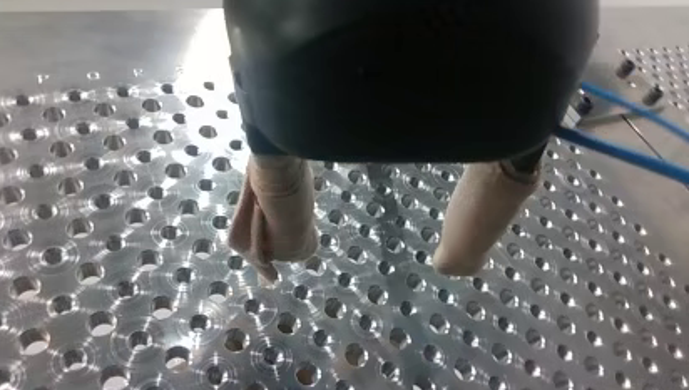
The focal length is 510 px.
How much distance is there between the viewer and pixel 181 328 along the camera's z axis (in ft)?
0.586

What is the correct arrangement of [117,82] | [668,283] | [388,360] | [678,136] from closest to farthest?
[388,360], [117,82], [668,283], [678,136]

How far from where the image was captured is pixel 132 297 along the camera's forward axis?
181 mm

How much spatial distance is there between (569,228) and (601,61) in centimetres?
18.9

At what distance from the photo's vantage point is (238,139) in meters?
0.242

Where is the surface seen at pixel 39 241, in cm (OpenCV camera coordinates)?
(-10.9, 1.7, 18.4)

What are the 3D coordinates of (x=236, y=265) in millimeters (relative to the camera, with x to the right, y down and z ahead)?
(-43, 28, 202)

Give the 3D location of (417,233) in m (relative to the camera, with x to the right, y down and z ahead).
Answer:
(0.034, 0.018, 0.235)

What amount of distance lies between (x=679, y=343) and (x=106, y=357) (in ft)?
0.819

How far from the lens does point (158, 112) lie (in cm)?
23.7

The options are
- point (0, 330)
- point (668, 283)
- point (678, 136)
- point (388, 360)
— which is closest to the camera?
point (0, 330)

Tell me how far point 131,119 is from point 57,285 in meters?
0.085

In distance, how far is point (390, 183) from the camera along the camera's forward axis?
0.825 ft

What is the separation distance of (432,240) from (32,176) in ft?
0.556

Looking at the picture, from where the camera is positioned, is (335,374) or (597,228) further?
(597,228)

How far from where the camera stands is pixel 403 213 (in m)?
0.241

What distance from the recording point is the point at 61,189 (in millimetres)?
200

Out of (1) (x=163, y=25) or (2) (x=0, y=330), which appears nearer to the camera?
(2) (x=0, y=330)

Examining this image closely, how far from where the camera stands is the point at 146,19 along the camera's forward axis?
0.276 metres

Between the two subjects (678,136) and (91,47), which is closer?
(91,47)

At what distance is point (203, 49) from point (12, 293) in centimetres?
15.5

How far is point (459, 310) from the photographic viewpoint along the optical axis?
8.48 inches
